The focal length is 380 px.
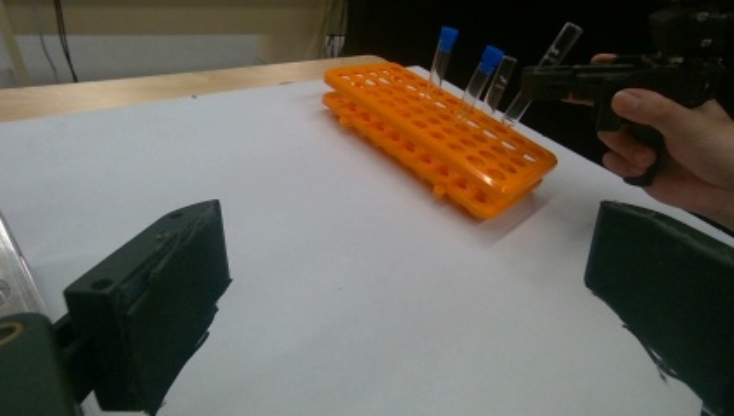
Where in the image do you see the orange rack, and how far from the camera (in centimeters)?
(483,186), 32.0 centimeters

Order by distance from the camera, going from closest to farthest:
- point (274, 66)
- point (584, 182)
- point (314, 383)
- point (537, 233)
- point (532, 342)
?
1. point (314, 383)
2. point (532, 342)
3. point (537, 233)
4. point (584, 182)
5. point (274, 66)

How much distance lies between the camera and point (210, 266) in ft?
0.266

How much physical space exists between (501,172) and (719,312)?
279mm

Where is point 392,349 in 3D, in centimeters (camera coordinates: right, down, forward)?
(1.6, 8.7, 23.1)

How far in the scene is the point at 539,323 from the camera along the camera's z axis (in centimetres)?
27.4

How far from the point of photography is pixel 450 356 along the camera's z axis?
23.7 centimetres

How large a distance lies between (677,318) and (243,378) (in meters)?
0.191

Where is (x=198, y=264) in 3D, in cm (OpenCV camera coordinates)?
(-3.5, 1.2, 7.7)

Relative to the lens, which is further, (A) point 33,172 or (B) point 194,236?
(A) point 33,172

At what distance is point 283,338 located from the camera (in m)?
0.220

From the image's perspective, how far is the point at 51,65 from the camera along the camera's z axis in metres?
1.234

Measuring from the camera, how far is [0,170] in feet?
0.874

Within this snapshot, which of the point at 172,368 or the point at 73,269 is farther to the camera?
the point at 73,269

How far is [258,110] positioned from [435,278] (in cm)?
26.9

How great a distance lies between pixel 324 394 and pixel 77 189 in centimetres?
22.9

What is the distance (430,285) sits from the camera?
0.278 m

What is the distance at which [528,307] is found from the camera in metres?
0.284
